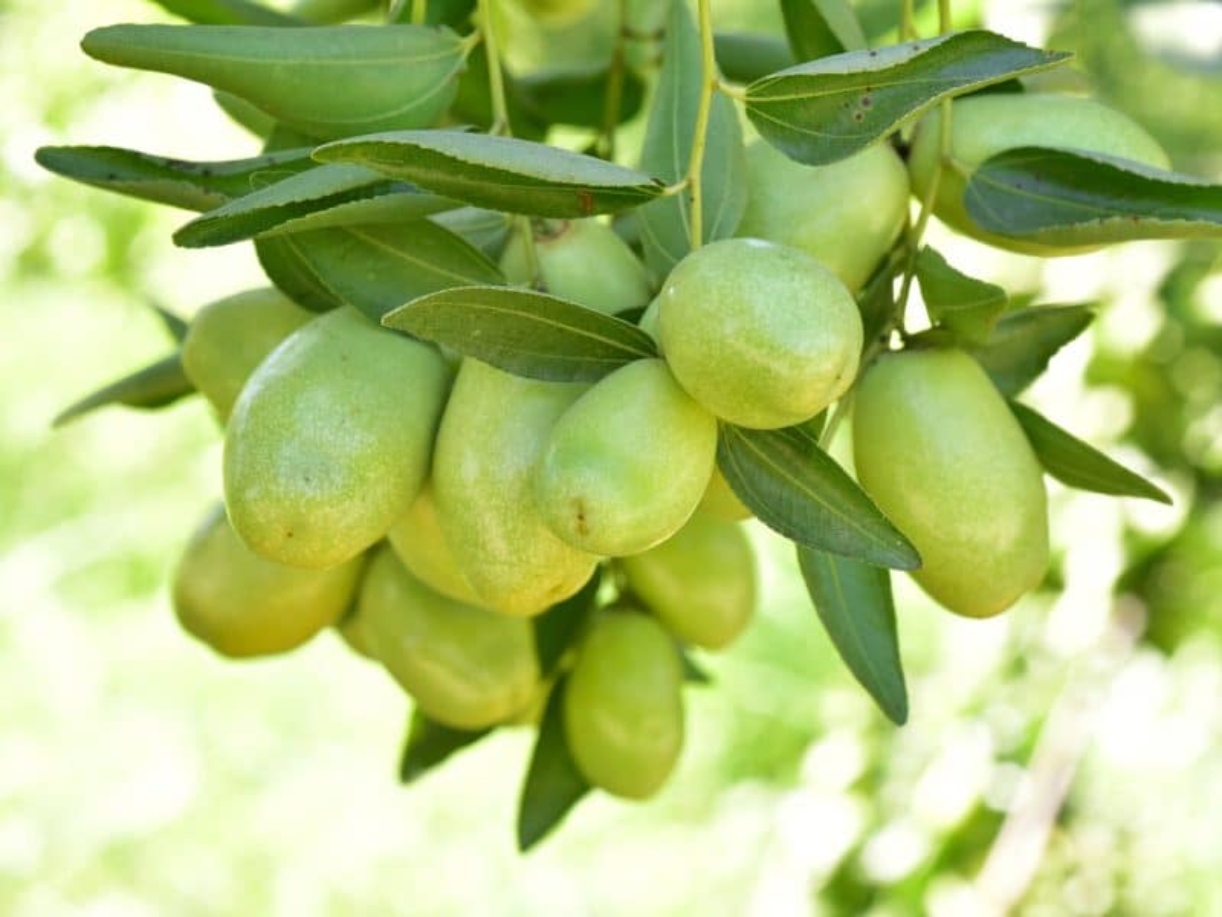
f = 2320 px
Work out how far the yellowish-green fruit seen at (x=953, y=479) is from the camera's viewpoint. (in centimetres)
I'd estimate 36.5 centimetres.
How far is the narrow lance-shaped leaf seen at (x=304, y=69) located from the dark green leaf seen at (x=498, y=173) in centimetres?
Around 5.2 centimetres, point to point.
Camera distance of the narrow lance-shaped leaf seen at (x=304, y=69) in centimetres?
36.2 centimetres.
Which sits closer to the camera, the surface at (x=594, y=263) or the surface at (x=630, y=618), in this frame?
The closer one is the surface at (x=594, y=263).
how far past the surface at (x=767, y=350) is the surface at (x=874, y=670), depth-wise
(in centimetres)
by 5.8 centimetres
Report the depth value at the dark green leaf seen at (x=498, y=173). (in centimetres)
32.7 centimetres or so.
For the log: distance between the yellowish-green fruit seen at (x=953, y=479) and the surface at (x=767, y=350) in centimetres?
6.1 centimetres
